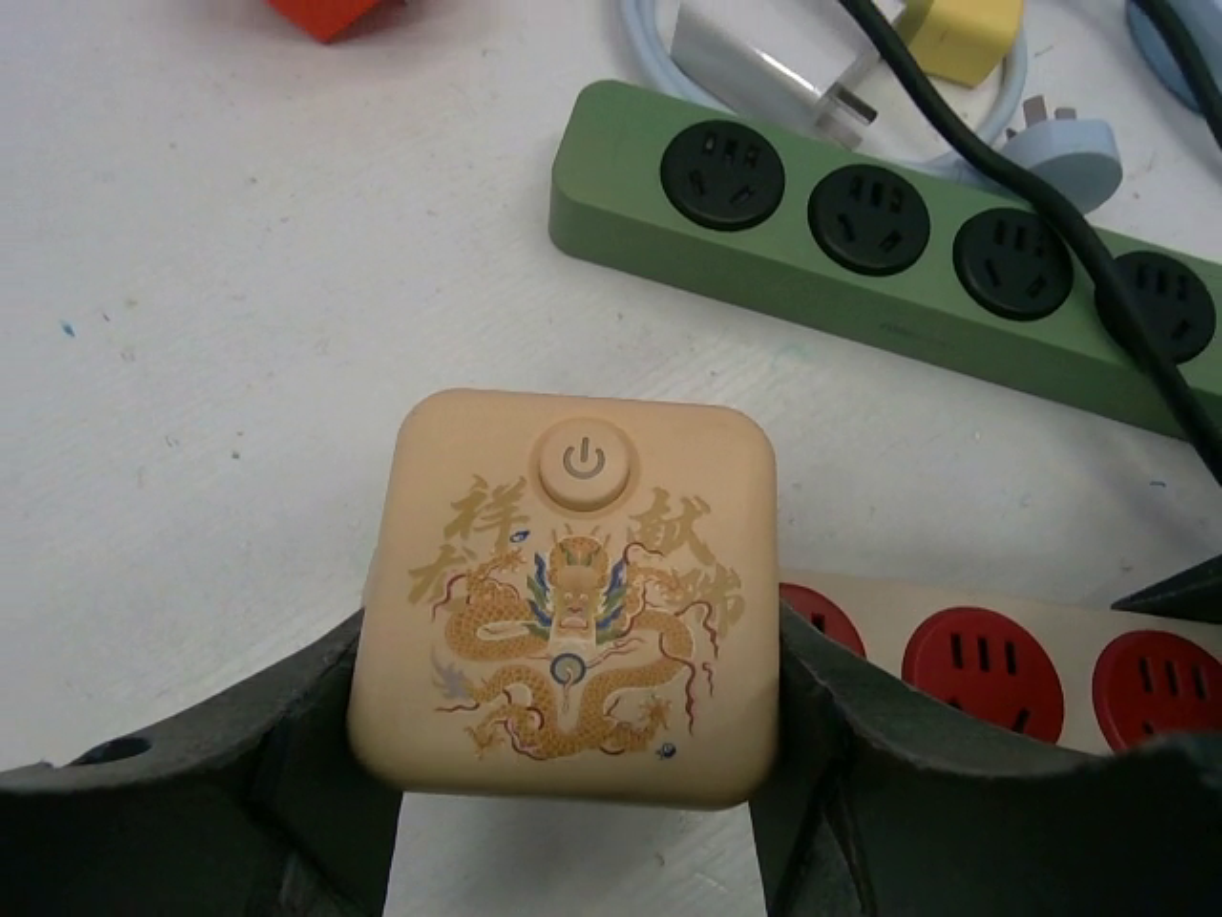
**Question:** Assuming they are the same real size, which would fill more of this camera's frame, the beige square plug or the green power strip located at x=760, y=262?
**Answer:** the beige square plug

**Question:** Suppose the socket strip located at x=1089, y=679 slid a tiny bit left within the picture. Would its on-screen distance from the beige square plug grow?
**Answer:** no

**Question:** Using a camera frame where z increases straight out from the lens, is the z value of the beige square plug larger than that of the green power strip located at x=760, y=262?
**Answer:** no

**Question:** Which side of the socket strip located at x=1089, y=679 needs a block so the beige square plug can't slide sideways into it, left or right, from the camera's view?
**Answer:** left

